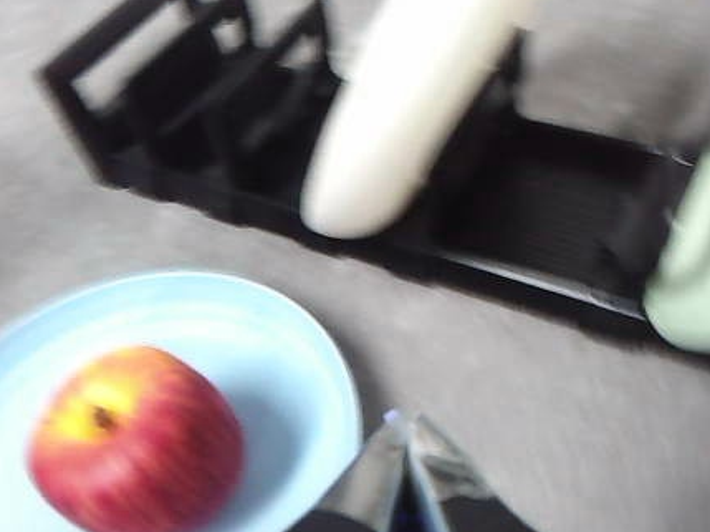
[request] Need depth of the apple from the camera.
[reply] Looks like 0.252 meters.
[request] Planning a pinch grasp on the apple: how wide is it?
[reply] I'd say 0.072 meters.
